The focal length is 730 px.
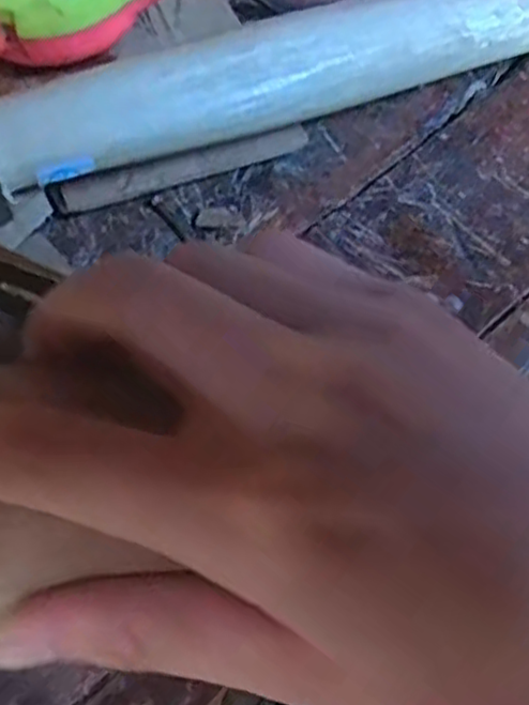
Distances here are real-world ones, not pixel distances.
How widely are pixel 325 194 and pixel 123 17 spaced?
0.094 metres

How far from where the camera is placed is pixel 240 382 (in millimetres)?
137

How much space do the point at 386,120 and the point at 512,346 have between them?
10.7 cm

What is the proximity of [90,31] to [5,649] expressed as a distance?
203 millimetres

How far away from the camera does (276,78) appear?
0.235 meters

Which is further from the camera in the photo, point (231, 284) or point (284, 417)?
point (231, 284)

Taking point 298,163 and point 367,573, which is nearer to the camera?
point 367,573

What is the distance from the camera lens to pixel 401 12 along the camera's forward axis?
253 millimetres

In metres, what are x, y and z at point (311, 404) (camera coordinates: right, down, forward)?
(0.009, 0.010, 0.131)

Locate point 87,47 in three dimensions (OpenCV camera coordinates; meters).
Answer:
(-0.062, -0.107, 0.262)

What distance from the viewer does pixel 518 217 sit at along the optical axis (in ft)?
0.861

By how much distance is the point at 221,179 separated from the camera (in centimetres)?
27.1

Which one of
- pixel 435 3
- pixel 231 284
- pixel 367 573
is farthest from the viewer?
pixel 435 3

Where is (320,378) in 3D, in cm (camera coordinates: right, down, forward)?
(1.1, 0.5, 13.4)

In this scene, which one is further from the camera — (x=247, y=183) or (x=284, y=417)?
(x=247, y=183)

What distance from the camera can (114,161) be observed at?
230 millimetres

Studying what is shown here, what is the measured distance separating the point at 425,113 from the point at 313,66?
0.070 meters

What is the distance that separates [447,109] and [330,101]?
0.073m

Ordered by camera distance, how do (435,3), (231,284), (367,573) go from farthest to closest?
1. (435,3)
2. (231,284)
3. (367,573)

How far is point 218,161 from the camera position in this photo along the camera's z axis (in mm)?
264

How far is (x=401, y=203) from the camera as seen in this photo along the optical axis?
0.871ft

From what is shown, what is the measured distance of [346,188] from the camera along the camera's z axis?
0.269m
